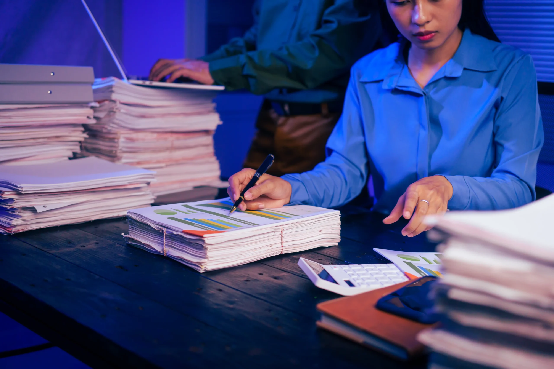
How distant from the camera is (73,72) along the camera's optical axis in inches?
57.9

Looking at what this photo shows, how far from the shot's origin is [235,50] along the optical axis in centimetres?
231

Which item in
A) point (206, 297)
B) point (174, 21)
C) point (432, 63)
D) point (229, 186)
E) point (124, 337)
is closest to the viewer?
point (124, 337)

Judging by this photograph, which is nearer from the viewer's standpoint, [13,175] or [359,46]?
[13,175]

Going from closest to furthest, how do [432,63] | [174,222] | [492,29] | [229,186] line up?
1. [174,222]
2. [229,186]
3. [432,63]
4. [492,29]

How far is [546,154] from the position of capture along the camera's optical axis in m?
1.51

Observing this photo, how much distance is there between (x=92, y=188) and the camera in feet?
4.04

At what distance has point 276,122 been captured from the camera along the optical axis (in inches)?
84.7

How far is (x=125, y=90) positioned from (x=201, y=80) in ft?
1.05

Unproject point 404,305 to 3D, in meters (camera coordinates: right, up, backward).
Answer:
(0.17, -0.16, -0.67)

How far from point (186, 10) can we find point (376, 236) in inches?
92.4

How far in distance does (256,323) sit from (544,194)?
3.73 ft

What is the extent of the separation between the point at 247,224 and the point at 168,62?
979mm

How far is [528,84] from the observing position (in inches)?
53.1

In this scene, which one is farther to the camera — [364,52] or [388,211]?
[364,52]

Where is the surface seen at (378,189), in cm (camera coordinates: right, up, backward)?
(34, -2, -164)

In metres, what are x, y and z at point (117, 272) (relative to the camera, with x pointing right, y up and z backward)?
(-0.28, -0.16, -0.88)

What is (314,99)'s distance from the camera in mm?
2008

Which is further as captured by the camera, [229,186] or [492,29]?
[492,29]

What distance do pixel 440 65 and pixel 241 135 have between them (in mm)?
2109

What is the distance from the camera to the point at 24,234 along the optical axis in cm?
112

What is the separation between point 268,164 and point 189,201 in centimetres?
42

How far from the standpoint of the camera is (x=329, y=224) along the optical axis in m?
1.09
